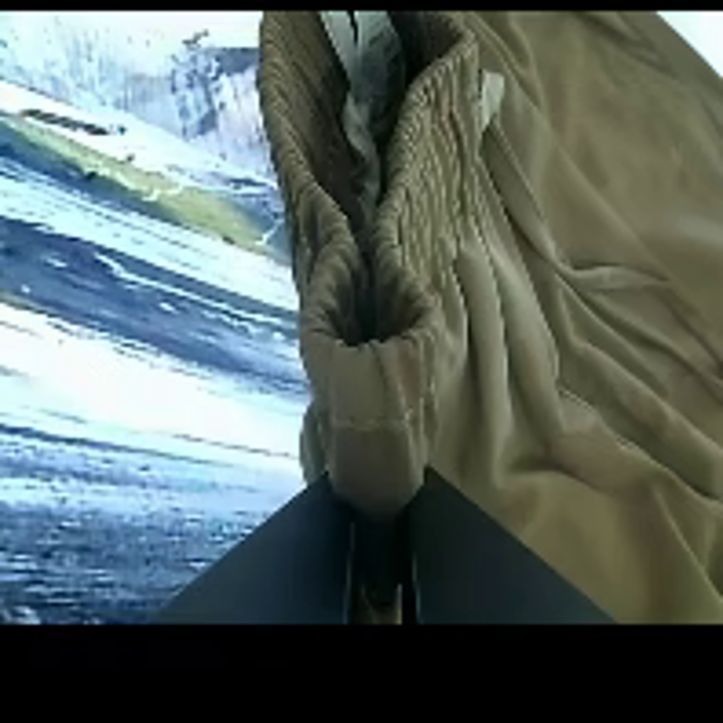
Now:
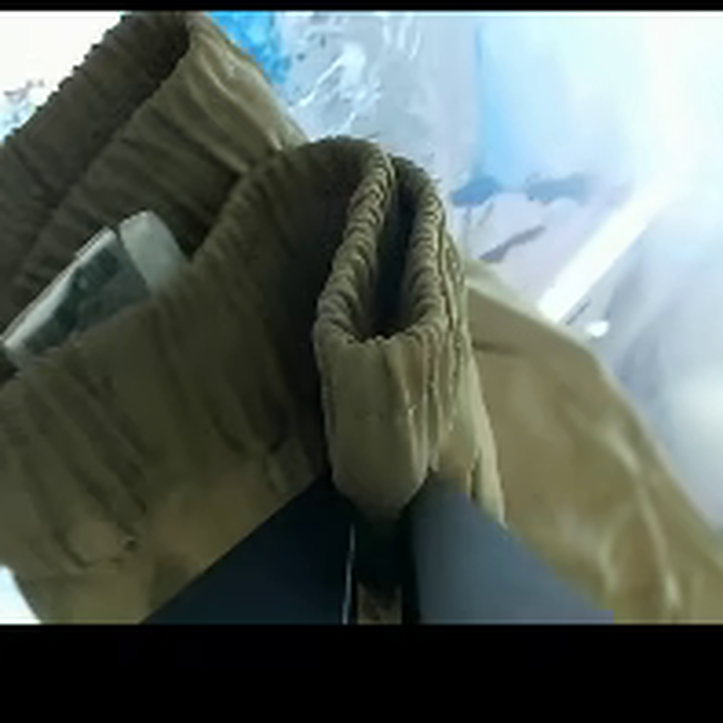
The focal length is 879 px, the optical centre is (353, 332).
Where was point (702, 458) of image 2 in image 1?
out of view
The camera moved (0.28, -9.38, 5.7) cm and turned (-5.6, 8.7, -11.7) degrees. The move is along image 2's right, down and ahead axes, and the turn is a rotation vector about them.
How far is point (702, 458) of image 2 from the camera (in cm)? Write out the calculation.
Same point in image 1: out of view, so can't triangulate
Estimated depth ≈ 63.3 cm
